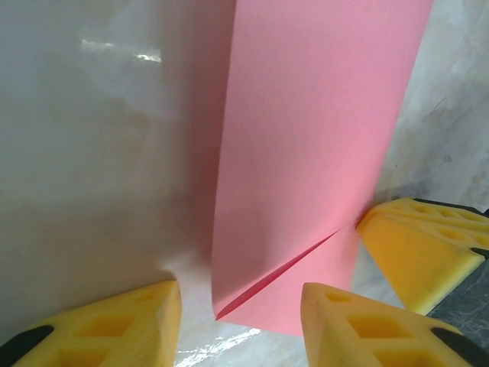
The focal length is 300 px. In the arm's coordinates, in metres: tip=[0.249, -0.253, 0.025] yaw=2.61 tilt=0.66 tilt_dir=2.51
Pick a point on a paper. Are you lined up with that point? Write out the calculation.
Paper: at (319, 69)
Going straight down, the gripper lands at: (225, 278)
Offset right in the image: about 0.034 m
Offset up in the image: about 0.063 m
Image right, in the arm's axes = (cos(yaw), sin(yaw)) = (cos(2.61), sin(2.61)) = (-0.862, 0.507)
Image up, in the arm's axes = (-sin(yaw), cos(yaw)) = (-0.507, -0.862)
Move = offset right * image right + offset up * image up = 0.034 * (-0.862, 0.507) + 0.063 * (-0.507, -0.862) = (-0.061, -0.037) m
Goal = tip + move = (0.249, -0.253) + (-0.061, -0.037) = (0.188, -0.290) m
Length of the move = sqrt((-0.061)^2 + (-0.037)^2) = 0.071 m
Lined up (within 0.02 m)? 0.071 >= 0.02, so no
